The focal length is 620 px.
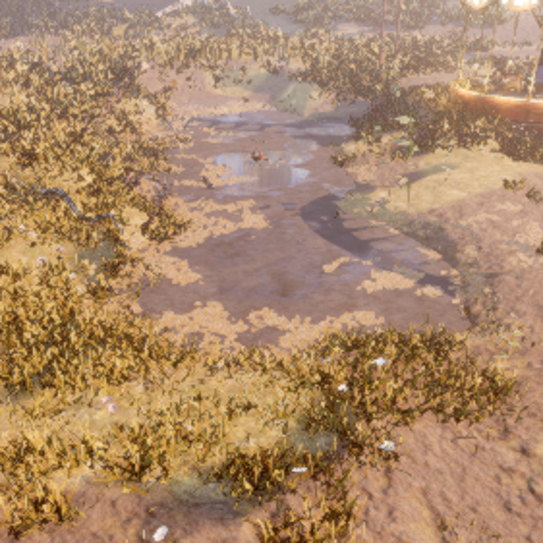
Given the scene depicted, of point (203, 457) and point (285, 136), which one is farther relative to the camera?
point (285, 136)

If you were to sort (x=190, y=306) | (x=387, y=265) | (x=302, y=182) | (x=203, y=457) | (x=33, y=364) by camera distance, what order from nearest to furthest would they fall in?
(x=203, y=457)
(x=33, y=364)
(x=190, y=306)
(x=387, y=265)
(x=302, y=182)

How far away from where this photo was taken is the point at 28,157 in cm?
1889

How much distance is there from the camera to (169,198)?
19.1 meters

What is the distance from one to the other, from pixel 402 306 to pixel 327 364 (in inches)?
147

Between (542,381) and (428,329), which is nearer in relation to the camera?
(542,381)

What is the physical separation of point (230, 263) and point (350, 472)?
8764 mm

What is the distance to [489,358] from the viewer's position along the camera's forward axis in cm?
1019

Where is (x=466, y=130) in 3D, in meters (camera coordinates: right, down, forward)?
(7.45, -5.21, 24.07)

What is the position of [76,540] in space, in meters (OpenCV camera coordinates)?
(-2.24, 3.10, 6.85)

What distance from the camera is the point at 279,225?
59.0 feet

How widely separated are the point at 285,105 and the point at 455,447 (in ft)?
92.9

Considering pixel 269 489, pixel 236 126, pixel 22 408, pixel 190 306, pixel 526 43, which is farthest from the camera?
pixel 526 43

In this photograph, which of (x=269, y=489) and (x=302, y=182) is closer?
(x=269, y=489)

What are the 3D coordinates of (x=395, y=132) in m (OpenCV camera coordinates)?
(5.01, -5.42, 25.54)

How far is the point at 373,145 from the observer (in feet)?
82.7

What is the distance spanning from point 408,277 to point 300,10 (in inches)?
1999

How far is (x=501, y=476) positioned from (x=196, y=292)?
8055mm

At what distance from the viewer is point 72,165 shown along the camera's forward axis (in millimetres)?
19031

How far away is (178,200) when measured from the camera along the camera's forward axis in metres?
20.2

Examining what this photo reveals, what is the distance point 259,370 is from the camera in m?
10.6

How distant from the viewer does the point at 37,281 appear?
550 inches

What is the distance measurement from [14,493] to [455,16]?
2057 inches
